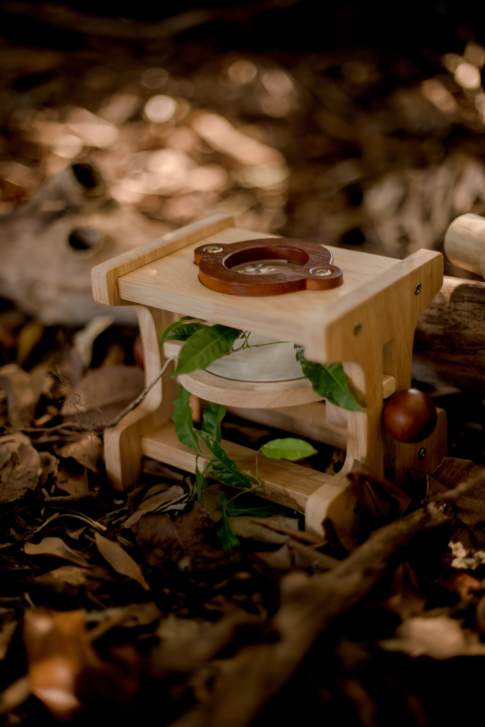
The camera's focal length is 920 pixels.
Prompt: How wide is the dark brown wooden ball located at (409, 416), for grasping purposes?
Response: about 27 millimeters

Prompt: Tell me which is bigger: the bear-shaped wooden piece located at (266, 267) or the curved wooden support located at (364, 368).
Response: the curved wooden support

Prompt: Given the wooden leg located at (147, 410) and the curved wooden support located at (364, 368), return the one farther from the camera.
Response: the wooden leg

